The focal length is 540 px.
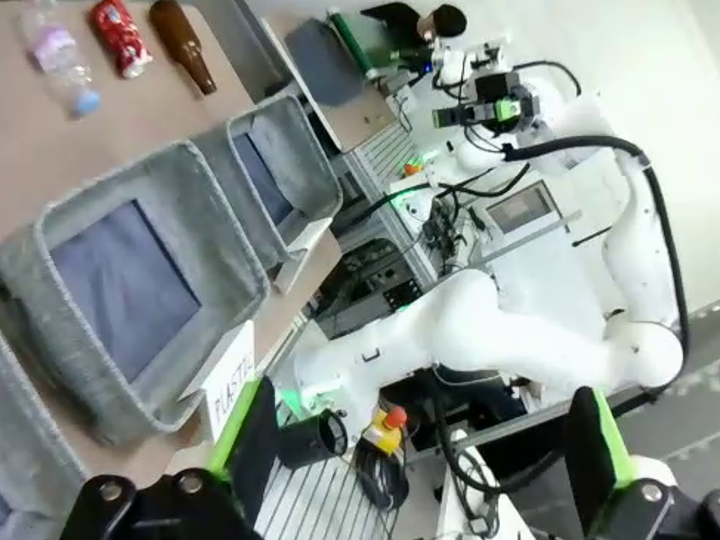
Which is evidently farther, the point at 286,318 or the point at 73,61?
the point at 286,318

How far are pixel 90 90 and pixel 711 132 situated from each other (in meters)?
3.322

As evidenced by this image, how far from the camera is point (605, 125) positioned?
30.40 inches

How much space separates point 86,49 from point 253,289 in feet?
1.375

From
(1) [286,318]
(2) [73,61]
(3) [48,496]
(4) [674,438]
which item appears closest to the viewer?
(3) [48,496]

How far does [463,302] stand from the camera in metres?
0.866

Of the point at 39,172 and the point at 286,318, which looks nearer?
the point at 39,172

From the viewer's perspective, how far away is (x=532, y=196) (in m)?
2.601

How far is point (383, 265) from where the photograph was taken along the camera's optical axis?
256.5cm

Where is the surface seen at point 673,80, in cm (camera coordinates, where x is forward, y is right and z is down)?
(266.6, 184.9, -113.0)

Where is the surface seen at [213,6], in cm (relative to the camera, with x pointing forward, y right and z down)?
(295.6, -91.9, -161.5)

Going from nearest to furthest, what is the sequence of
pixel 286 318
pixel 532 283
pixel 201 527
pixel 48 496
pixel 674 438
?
pixel 201 527
pixel 48 496
pixel 286 318
pixel 532 283
pixel 674 438

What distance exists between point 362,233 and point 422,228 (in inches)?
8.88

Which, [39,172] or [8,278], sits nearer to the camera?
[8,278]

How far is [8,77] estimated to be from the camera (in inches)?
19.83

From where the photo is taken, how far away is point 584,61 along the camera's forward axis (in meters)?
2.802

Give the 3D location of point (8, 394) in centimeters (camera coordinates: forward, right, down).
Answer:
(32.6, -25.8, 9.0)

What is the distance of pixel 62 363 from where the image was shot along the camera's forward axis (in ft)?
1.315

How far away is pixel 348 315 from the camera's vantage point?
87.09 inches

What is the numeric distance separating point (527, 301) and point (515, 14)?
1.852m

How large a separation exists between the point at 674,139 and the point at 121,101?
10.326ft

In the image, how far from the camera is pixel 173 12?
0.794 m

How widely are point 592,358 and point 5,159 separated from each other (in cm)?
87.8
